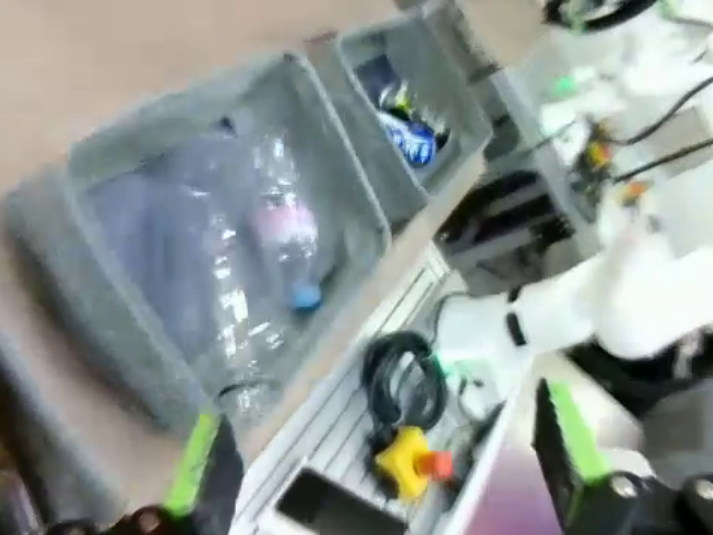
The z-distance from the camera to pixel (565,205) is 1695 millimetres.
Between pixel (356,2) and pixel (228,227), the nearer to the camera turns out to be pixel (228,227).
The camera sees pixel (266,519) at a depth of 577 millimetres.
